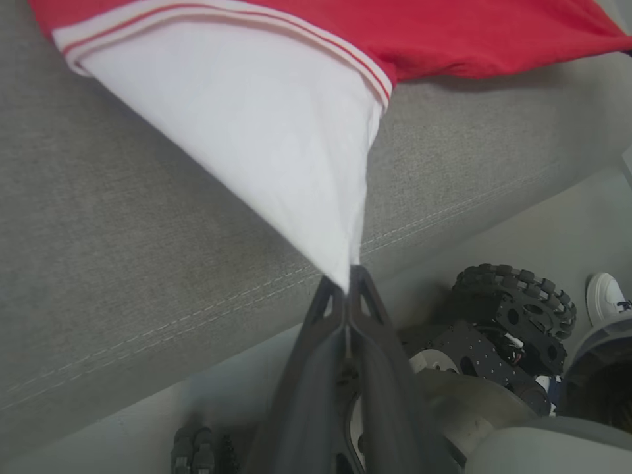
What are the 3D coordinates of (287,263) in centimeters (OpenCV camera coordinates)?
(-1.5, 1.5, 18.0)

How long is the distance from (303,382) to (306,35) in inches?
6.12

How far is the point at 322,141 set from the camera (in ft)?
0.466

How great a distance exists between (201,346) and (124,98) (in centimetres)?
11.8

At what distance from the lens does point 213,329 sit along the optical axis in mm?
169

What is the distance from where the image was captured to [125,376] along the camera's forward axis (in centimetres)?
15.4

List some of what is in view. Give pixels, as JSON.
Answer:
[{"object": "white shoe", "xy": [609, 297]}]

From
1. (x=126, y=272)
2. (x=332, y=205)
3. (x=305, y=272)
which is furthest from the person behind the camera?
(x=305, y=272)

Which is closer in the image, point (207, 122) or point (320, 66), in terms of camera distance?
point (207, 122)

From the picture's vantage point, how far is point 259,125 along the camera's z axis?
0.459 feet

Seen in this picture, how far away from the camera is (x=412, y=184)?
0.217m

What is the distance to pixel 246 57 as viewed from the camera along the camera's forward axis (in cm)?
14.8

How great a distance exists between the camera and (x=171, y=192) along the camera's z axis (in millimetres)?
158

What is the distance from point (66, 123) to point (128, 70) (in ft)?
0.119

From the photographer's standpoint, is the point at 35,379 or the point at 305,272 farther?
the point at 305,272

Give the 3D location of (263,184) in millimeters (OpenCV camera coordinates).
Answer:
(-20, -21, 131)

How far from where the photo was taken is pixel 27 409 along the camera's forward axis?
0.134 metres

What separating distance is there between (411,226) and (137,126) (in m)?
0.162
